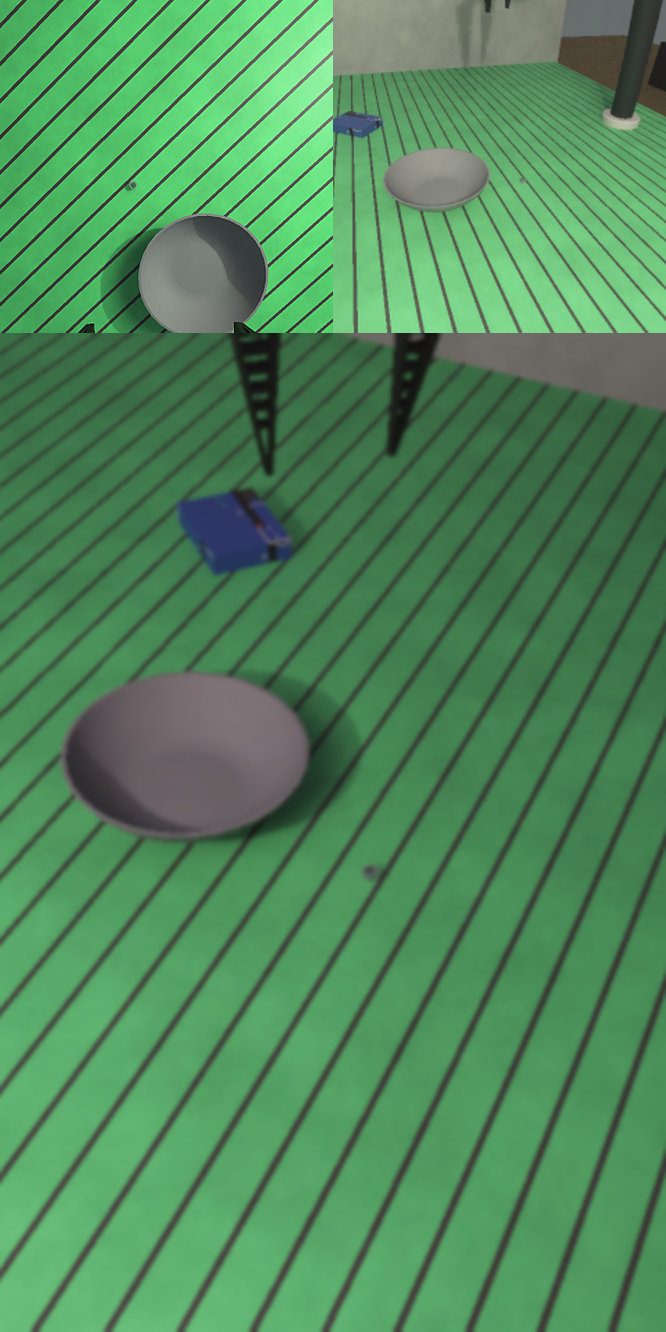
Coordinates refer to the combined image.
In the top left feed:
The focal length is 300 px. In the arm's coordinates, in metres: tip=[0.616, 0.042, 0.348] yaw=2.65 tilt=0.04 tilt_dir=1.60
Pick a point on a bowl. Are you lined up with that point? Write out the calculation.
Bowl: at (203, 276)
Going straight down, the gripper lands at: (144, 223)
Offset right in the image ≈ 0.079 m
Offset up in the image ≈ -0.074 m
Image right, in the arm's axes = (cos(yaw), sin(yaw)) = (cos(2.65), sin(2.65)) = (-0.882, 0.472)
Image up, in the arm's axes = (-sin(yaw), cos(yaw)) = (-0.472, -0.882)
Move = offset right × image right + offset up × image up = 0.079 × (-0.882, 0.472) + (-0.074) × (-0.472, -0.882) = (-0.035, 0.103) m
Target = tip + move = (0.616, 0.042) + (-0.035, 0.103) = (0.581, 0.145) m
Distance to move = √((-0.035)² + 0.103²) = 0.109 m
Lined up (within 0.02 m)? 0.109 ≥ 0.02, so no
